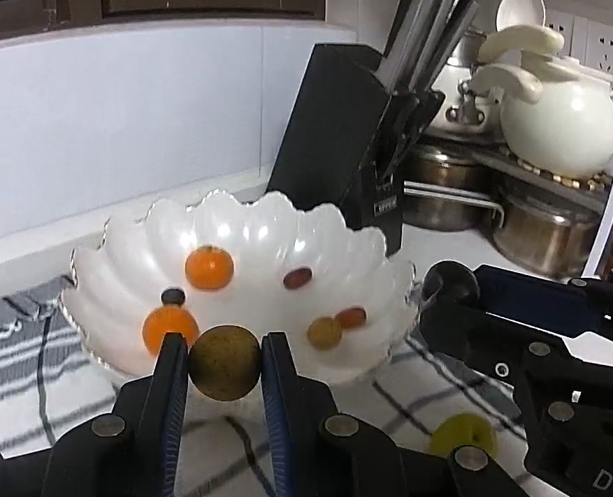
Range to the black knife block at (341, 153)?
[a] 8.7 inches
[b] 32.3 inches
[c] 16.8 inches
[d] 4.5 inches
c
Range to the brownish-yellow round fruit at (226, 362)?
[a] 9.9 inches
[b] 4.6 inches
b
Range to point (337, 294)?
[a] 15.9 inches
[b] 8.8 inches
a
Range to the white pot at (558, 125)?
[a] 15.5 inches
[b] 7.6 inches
a
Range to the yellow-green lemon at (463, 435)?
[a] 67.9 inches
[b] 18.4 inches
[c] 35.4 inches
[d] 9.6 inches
d
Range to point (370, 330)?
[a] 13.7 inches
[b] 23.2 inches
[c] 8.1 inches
a
